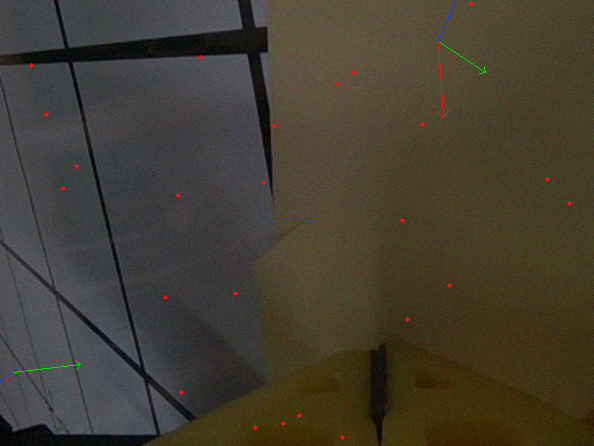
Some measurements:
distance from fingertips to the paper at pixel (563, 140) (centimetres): 5
